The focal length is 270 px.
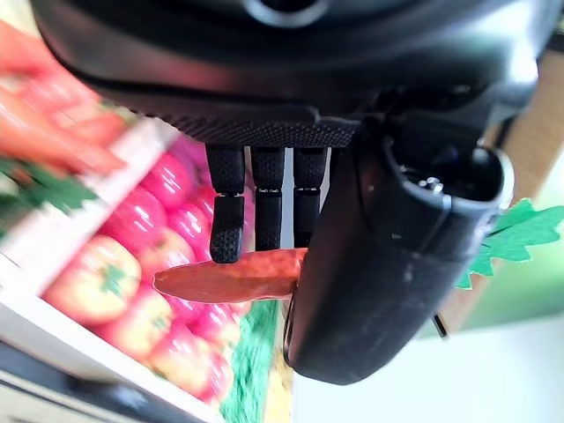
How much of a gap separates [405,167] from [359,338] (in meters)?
0.047

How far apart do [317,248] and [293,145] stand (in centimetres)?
5.1

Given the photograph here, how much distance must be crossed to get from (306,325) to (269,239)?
0.085 m

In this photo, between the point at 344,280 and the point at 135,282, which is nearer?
the point at 344,280

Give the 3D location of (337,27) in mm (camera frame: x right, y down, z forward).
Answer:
(6, -28, 38)

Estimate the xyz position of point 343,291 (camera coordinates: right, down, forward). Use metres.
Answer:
(0.012, 0.017, 0.066)

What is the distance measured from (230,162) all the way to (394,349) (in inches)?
4.18

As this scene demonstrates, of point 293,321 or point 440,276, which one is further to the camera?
point 293,321

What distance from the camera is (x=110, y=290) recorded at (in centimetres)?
22.6

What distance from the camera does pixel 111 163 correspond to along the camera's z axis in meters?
0.238

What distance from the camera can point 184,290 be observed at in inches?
5.32

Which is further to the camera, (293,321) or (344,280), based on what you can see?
(293,321)

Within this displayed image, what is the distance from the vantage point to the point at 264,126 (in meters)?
0.080

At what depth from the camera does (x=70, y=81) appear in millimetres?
239

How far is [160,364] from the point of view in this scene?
29.4cm

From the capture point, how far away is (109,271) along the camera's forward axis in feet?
0.745

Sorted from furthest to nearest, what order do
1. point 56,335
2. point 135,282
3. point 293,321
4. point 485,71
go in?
1. point 135,282
2. point 56,335
3. point 293,321
4. point 485,71

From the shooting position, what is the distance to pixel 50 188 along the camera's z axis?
0.617ft

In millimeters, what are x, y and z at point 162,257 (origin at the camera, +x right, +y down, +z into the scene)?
(-150, 38, 301)

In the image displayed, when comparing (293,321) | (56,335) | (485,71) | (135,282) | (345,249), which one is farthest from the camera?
(135,282)

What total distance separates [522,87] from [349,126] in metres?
0.045

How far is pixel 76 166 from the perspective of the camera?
211 millimetres
